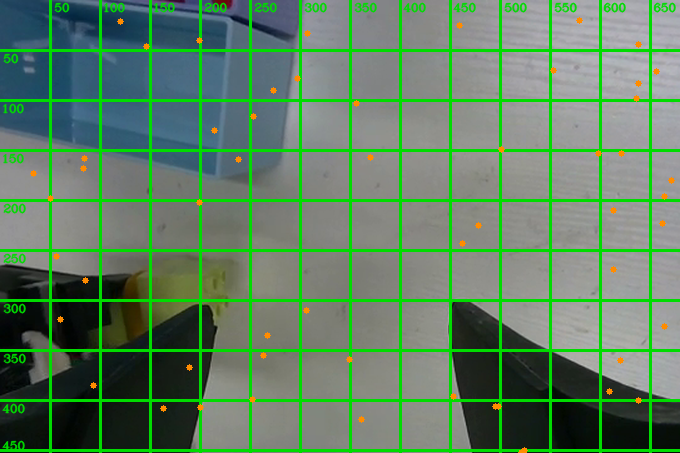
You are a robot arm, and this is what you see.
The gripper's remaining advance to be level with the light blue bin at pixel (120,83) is 21.0cm.
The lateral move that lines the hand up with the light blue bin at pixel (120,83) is 14.3cm to the left.
